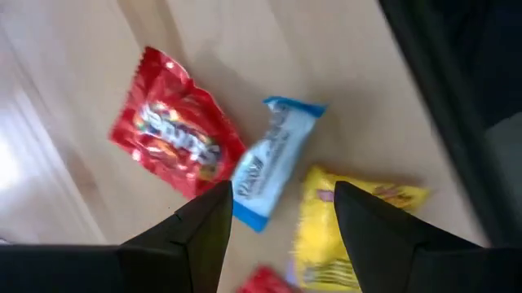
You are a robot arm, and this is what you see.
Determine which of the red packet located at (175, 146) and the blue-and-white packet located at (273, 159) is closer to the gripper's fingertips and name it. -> the blue-and-white packet
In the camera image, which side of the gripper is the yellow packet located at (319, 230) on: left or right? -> right
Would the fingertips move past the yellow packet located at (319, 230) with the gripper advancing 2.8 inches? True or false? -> true
